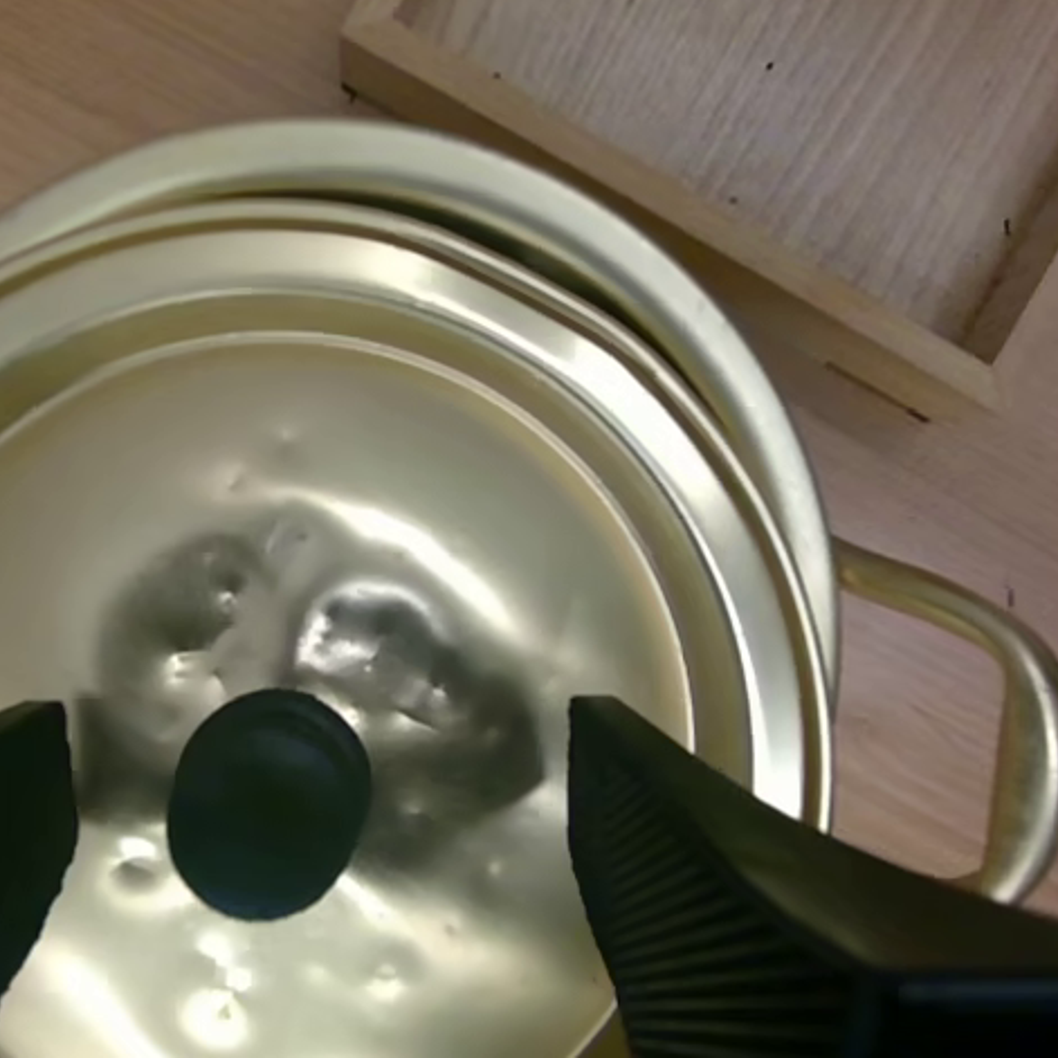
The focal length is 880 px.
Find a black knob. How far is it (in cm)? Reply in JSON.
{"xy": [270, 800], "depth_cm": 11.7}
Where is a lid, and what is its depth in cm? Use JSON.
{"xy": [351, 542], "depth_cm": 13.8}
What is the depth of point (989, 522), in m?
0.211
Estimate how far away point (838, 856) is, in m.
0.076
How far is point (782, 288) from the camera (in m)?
0.180
